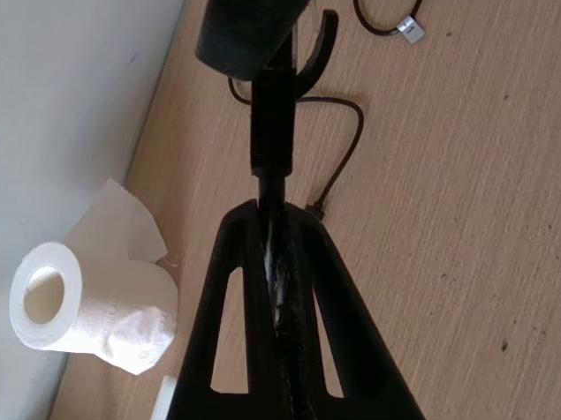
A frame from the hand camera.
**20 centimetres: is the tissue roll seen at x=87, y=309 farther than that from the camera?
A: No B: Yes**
B

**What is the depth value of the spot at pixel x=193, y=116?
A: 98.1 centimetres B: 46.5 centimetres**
B

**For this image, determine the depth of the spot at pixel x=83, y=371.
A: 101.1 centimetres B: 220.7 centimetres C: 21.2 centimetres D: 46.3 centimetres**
D

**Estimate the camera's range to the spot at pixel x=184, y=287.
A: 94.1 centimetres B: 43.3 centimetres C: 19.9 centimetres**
B

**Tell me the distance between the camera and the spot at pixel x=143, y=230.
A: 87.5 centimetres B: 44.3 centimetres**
B

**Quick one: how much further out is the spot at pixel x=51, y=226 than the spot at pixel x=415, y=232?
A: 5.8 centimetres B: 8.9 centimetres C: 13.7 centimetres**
B

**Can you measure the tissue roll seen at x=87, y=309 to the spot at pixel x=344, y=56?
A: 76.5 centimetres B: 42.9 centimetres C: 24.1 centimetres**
C

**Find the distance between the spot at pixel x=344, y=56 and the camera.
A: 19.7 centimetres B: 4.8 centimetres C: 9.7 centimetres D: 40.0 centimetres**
D

